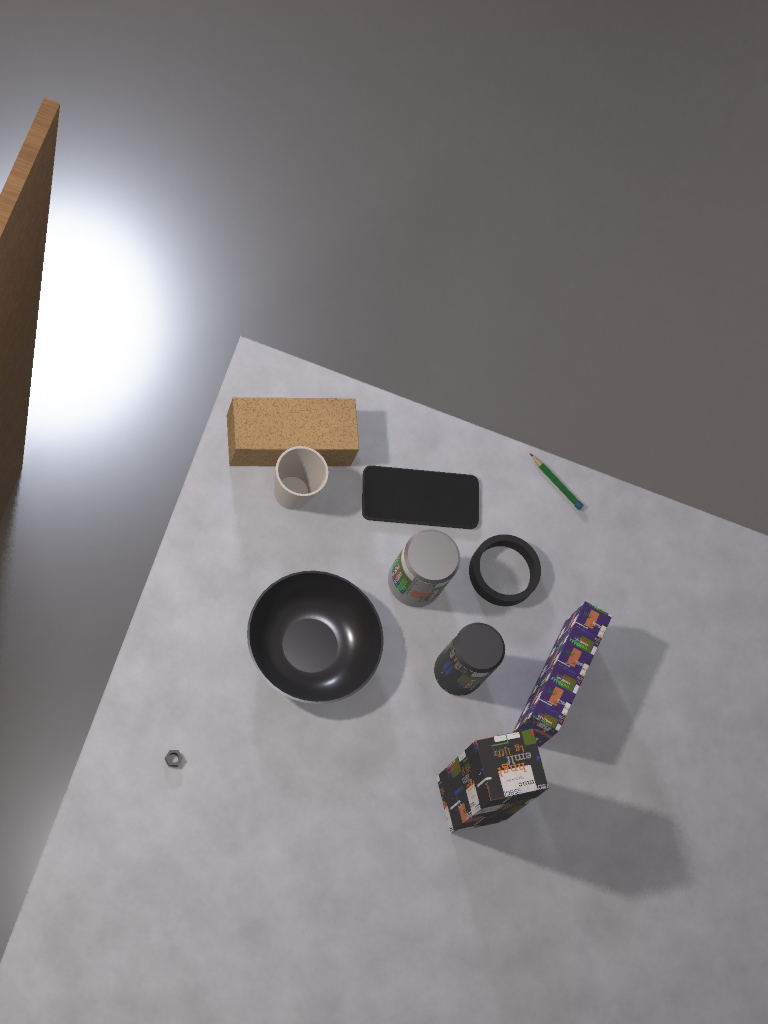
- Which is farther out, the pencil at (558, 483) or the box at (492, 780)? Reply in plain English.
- It's the pencil.
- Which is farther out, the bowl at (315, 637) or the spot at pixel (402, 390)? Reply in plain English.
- It's the spot at pixel (402, 390).
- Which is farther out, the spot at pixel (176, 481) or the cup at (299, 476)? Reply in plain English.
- It's the spot at pixel (176, 481).
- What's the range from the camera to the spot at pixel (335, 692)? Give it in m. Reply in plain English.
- Somewhere near 2.56 meters.
